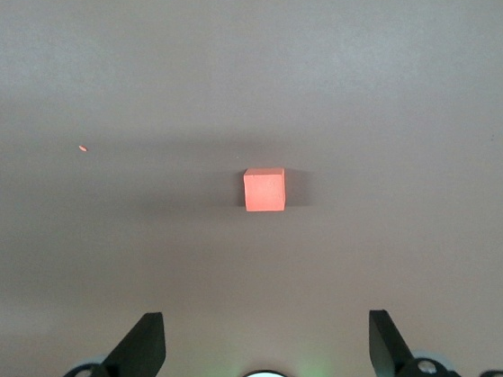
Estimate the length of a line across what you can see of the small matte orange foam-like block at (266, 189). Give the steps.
Actual size ≈ 6.3 cm
Endpoints: (245, 189), (284, 189)
Size in pixels = 284 − 245 = 39 px
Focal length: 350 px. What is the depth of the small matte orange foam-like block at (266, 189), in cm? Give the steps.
Distance from the camera = focal length × actual size ÷ size in pixels = 350 × 6.3 ÷ 39 = 56.5 cm
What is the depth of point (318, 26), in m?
0.538
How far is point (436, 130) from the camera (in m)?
0.576
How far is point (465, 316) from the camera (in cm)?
67.1
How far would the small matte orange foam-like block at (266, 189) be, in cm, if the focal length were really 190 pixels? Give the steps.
Distance from the camera = focal length × actual size ÷ size in pixels = 190 × 6.3 ÷ 39 = 30.7 cm
